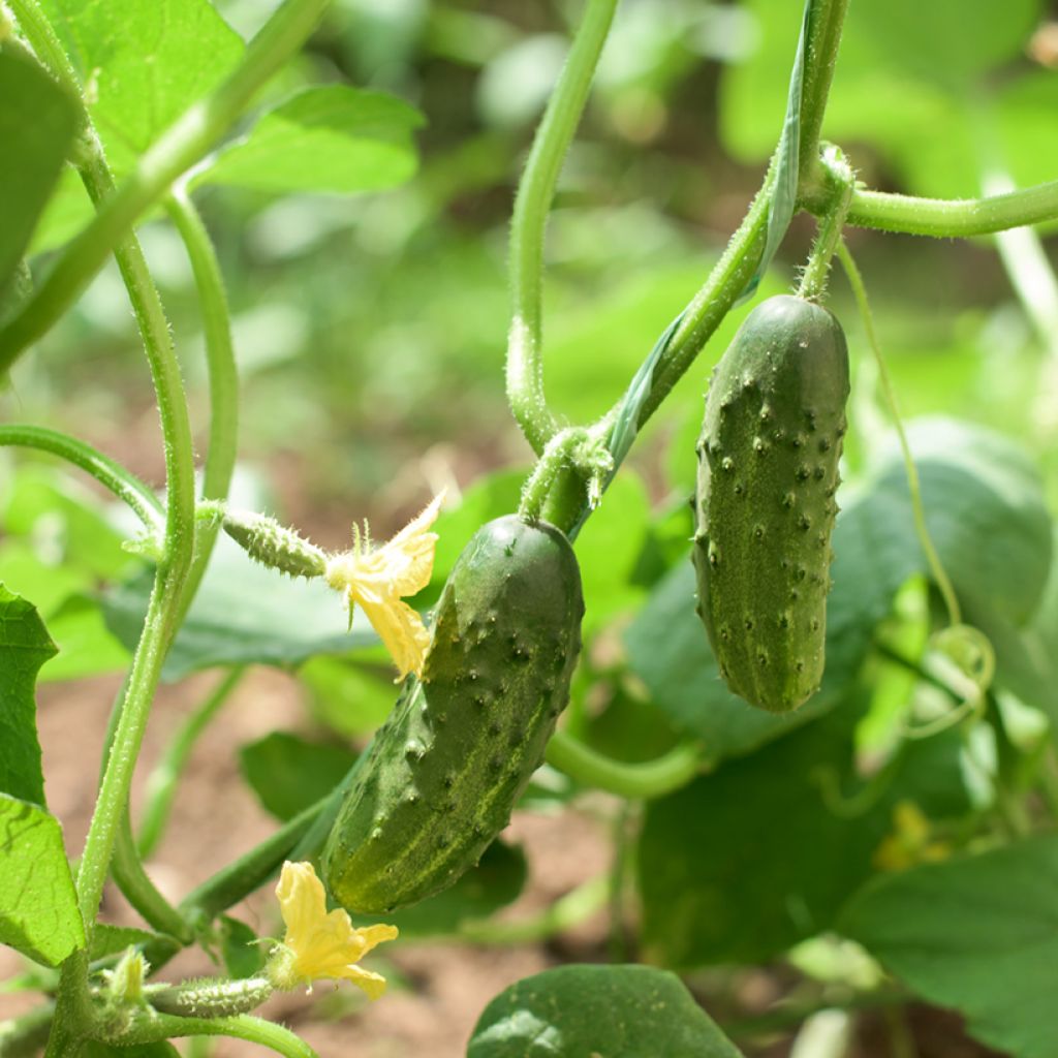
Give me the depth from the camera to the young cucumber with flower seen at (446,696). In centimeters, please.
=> 45.2 cm
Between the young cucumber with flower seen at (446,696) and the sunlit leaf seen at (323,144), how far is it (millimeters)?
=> 218 mm
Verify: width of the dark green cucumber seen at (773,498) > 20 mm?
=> yes
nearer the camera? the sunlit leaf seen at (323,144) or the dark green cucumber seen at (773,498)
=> the dark green cucumber
